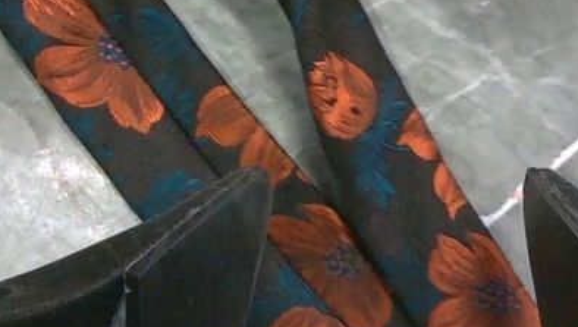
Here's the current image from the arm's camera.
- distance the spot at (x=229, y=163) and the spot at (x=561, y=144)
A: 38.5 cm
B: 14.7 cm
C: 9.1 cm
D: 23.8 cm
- C
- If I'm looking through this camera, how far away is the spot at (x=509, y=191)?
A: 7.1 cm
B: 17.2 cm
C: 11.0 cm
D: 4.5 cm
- B
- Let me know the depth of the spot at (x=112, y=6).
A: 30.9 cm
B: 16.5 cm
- B
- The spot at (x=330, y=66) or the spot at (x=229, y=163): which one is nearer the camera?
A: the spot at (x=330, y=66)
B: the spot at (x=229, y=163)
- A
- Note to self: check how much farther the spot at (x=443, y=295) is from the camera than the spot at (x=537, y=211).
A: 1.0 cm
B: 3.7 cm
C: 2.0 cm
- B
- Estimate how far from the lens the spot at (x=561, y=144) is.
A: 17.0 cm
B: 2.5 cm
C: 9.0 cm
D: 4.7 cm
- A
